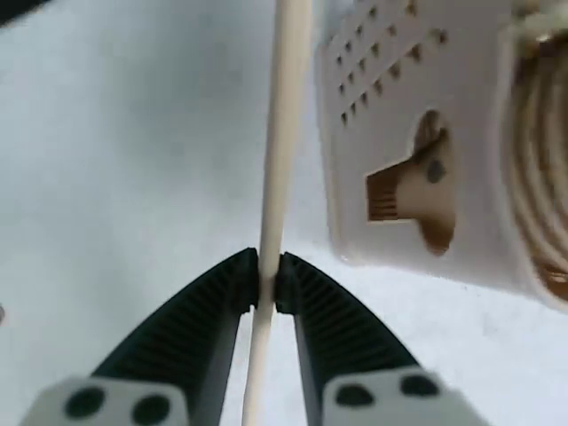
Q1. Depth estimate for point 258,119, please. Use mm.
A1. The camera is 252 millimetres from point 258,119.

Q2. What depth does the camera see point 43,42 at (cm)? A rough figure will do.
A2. I'd say 23 centimetres.

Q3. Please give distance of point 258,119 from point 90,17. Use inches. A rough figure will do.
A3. That's roughly 5 inches.

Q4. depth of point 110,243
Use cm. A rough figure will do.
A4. It's roughly 23 centimetres from the lens.

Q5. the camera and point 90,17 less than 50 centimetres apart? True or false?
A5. true

